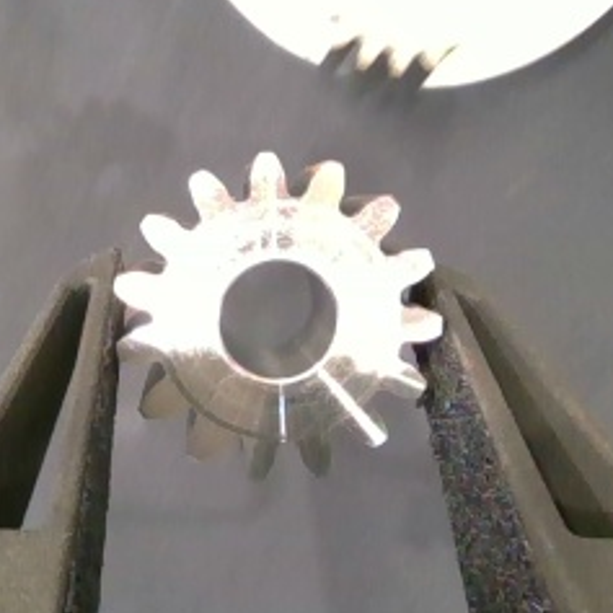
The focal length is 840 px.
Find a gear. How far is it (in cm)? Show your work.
Location: (267, 381)
Edges: (265, 153), (289, 442)
Apparent size = √((289 − 265)² + (442 − 153)²) = 290 px
Actual size ≈ 3.6 cm
Depth = focal length × actual size ÷ apparent size = 840 × 3.6 ÷ 290 = 10.4 cm
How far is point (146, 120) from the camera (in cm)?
24.1
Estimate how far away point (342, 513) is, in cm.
24.2
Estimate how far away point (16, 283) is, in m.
0.24
